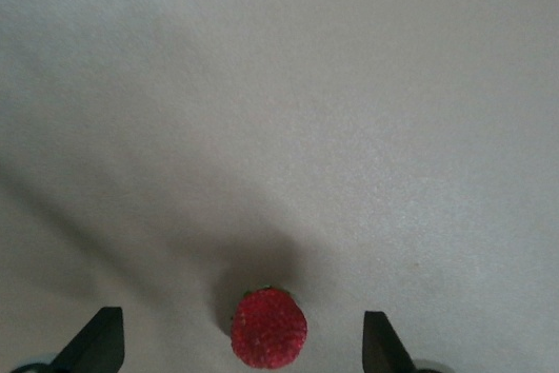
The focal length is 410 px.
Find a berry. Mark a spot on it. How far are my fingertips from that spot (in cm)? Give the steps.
Where the fingertips would meet: at (244, 333), depth ≈ 16.4 cm
Berry: at (268, 328), depth ≈ 15.3 cm
Forward = object depth - fingertip depth = 15.3 - 16.4 = -1.1 cm
Right of the fingertips ≈ 1.0 cm
Down from the fingertips ≈ -0.6 cm
Distance = √(forward² + right² + down²) = √((-1.1)² + 1.0² + (-0.6)²) = 1.6 cm
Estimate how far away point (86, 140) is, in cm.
16.0
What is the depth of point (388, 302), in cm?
18.2
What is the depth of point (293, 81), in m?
0.165
